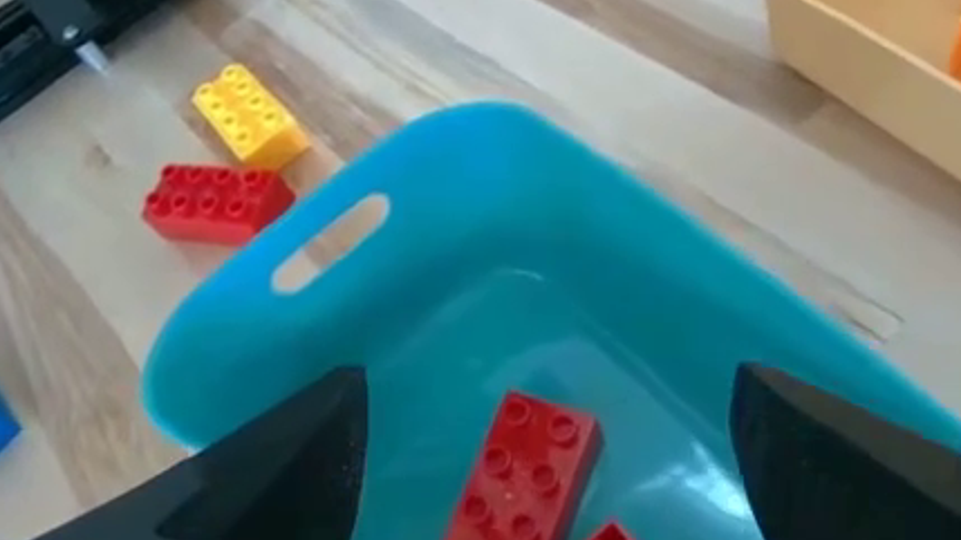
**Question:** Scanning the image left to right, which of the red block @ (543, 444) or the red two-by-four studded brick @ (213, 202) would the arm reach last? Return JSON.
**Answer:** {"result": "the red block"}

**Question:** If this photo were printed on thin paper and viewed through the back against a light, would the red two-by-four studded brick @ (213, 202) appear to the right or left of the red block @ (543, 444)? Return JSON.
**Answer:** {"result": "right"}

